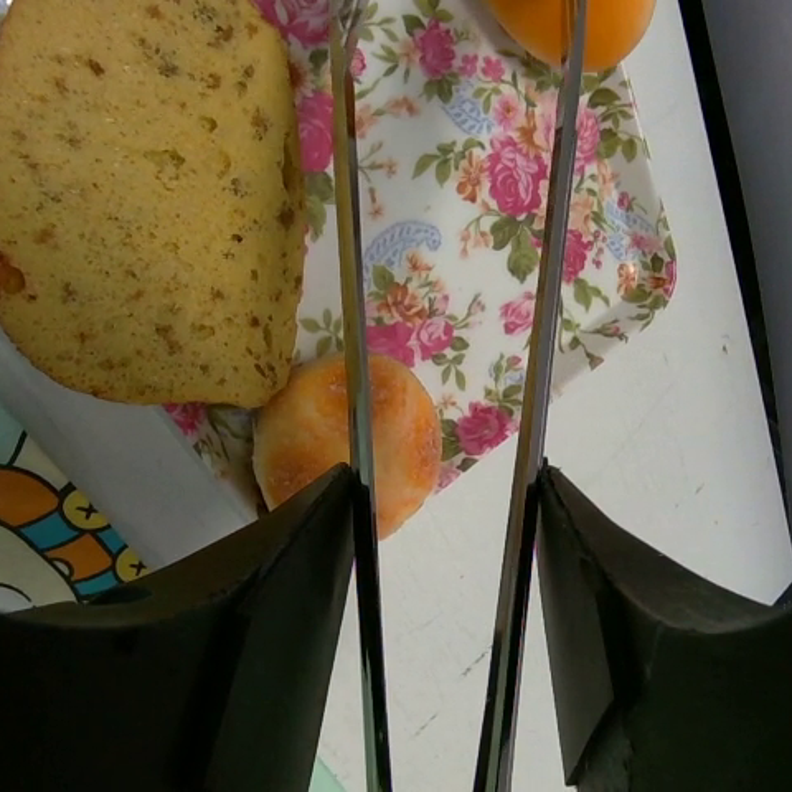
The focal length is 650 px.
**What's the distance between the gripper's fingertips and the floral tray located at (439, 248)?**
12.0 cm.

